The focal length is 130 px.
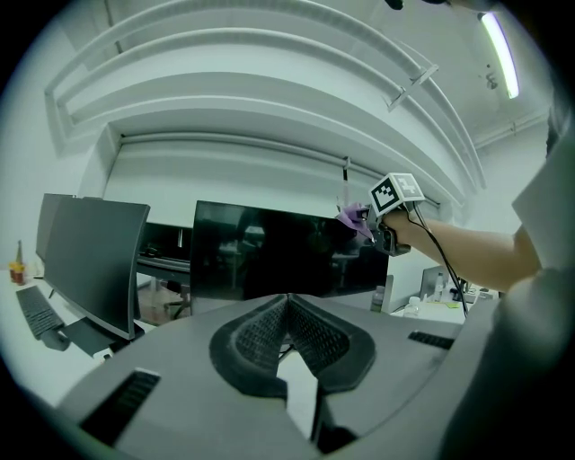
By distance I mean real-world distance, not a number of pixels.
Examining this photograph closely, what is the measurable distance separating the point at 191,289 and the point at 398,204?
1.599 feet

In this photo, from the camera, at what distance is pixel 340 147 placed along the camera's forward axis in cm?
83.5

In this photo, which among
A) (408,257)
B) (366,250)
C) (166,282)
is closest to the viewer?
(366,250)

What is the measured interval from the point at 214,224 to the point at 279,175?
2.070 ft

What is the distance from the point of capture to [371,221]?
27.8 centimetres

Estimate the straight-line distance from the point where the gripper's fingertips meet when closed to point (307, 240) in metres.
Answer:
0.259

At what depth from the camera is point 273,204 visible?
0.799m

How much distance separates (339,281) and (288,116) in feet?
2.802

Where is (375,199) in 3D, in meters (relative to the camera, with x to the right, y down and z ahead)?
(0.194, -0.061, 0.261)

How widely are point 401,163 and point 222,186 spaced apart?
135.4cm

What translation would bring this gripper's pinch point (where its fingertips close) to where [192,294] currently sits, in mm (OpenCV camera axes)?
(-240, 113, 167)

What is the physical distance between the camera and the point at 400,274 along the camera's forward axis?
99.3 cm

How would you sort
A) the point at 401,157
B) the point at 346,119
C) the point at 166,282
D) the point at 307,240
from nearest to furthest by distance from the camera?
the point at 307,240 < the point at 166,282 < the point at 346,119 < the point at 401,157

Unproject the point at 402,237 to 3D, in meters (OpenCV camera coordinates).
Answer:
(0.254, 0.023, 0.243)

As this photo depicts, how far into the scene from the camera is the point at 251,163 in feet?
2.613

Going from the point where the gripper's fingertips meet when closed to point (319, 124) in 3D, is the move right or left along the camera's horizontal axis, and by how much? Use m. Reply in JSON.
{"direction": "right", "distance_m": 0.189}

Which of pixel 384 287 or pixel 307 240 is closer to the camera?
pixel 307 240

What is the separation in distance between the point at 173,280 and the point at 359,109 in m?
1.620

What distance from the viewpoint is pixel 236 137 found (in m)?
0.751

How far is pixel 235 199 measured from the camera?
2.454 ft

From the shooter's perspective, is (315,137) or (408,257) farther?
(408,257)

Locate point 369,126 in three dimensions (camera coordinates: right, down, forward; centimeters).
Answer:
(62.4, -75.9, 78.7)

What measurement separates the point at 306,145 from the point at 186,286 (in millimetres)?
1195

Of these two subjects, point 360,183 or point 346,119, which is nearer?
point 346,119

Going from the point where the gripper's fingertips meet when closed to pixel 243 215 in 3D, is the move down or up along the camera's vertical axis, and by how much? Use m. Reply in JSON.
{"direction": "up", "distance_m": 0.083}

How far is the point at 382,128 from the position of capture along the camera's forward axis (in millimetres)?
772

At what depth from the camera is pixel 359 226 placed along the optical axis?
364 millimetres
